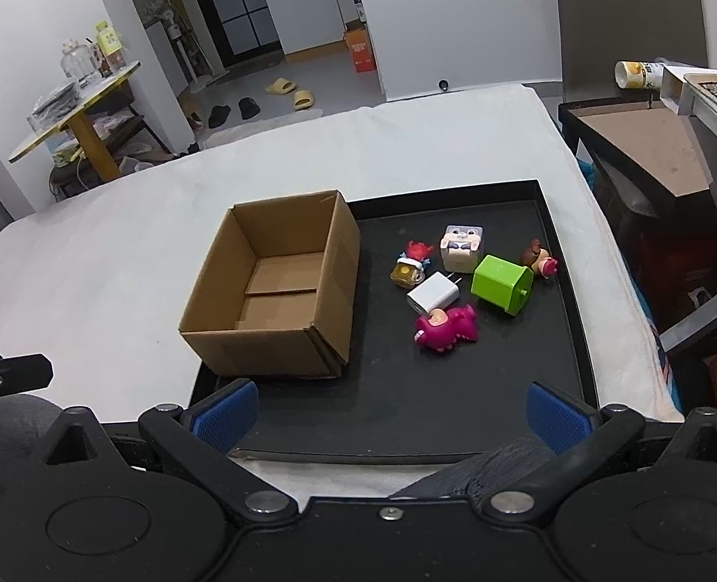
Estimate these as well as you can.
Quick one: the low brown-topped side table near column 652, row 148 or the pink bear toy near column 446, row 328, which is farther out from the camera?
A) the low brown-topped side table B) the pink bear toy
A

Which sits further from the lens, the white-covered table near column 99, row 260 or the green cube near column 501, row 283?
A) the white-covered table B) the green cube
A

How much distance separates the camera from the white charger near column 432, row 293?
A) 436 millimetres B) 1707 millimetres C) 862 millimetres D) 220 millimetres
A

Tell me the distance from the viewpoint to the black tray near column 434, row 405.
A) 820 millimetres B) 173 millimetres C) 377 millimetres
C

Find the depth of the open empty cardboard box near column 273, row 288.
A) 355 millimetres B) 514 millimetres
B

